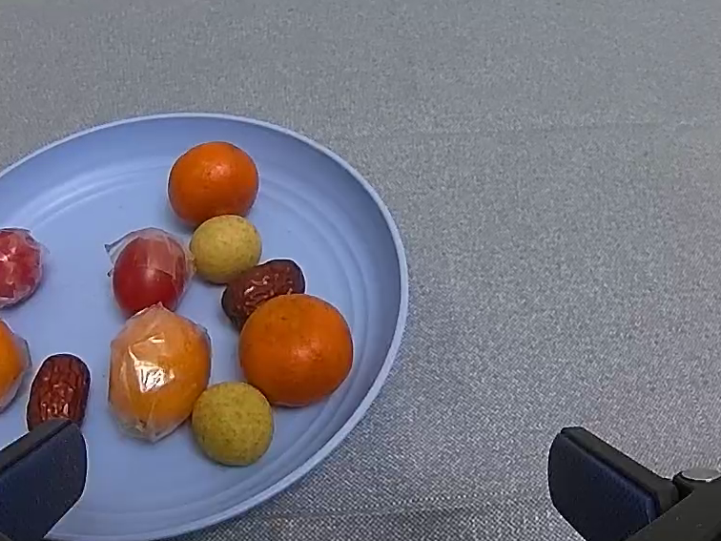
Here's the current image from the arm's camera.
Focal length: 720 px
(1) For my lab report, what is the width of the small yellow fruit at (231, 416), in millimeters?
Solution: 26
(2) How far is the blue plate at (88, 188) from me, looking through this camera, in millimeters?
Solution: 318
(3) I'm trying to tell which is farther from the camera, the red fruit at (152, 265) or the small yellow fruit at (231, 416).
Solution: red fruit
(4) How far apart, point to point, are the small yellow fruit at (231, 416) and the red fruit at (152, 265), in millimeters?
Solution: 70
